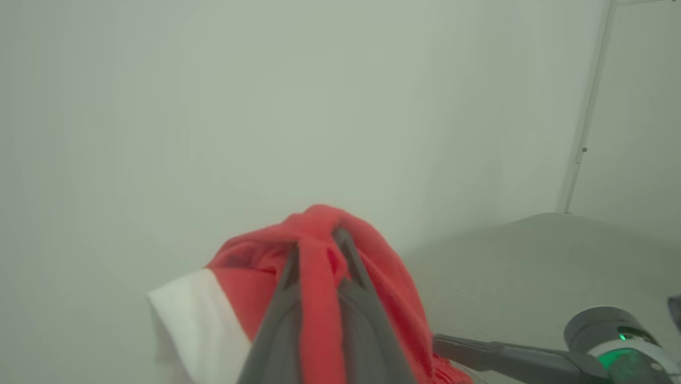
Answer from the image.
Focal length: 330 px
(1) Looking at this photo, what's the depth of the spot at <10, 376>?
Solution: 44 cm, roughly.
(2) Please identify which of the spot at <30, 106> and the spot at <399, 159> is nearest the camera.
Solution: That would be the spot at <30, 106>.
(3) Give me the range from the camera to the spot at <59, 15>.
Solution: The camera is 41 cm from the spot at <59, 15>.
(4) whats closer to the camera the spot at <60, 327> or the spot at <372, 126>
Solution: The spot at <60, 327>, it seems.
